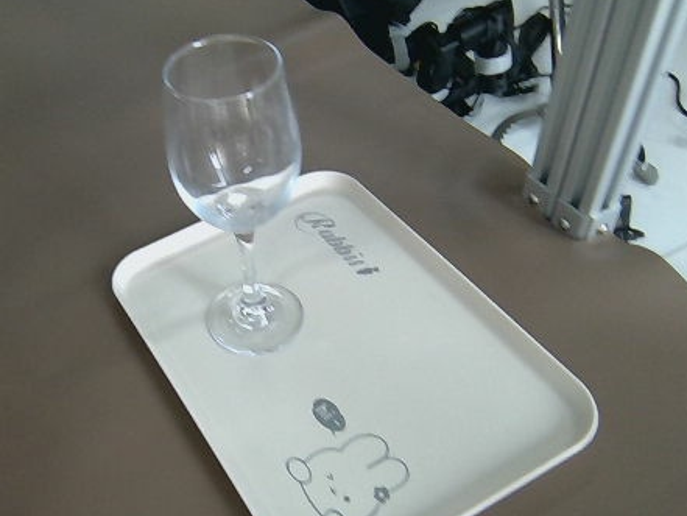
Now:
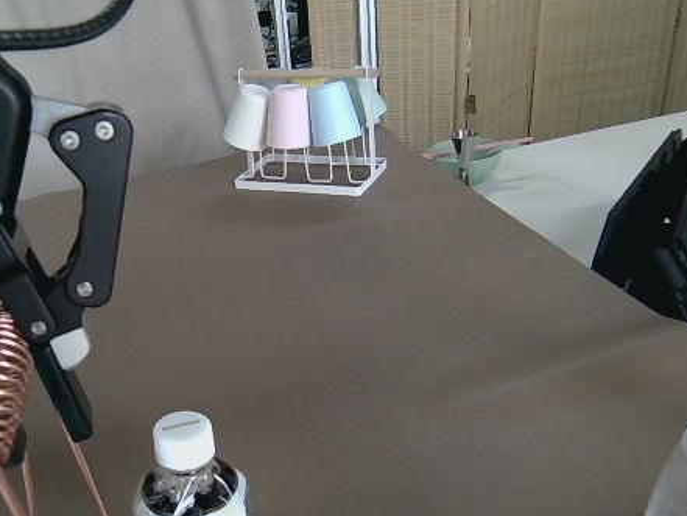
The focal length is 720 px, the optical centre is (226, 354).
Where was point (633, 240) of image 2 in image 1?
out of view
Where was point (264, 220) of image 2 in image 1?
out of view
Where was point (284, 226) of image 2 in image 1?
out of view
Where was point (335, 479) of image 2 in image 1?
[9, 191]
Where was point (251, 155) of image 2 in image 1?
out of view
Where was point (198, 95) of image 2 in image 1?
out of view
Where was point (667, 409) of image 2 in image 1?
[305, 93]
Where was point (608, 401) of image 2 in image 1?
hidden
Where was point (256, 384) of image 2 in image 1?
out of view
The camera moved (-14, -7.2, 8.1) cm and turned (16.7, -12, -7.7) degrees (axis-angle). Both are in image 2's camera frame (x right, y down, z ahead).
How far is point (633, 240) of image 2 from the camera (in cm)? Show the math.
Same point in image 1: out of view, so can't triangulate
Depth ~ 83.7 cm
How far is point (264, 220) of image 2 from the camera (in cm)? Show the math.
Same point in image 1: out of view, so can't triangulate
Depth ~ 110.4 cm
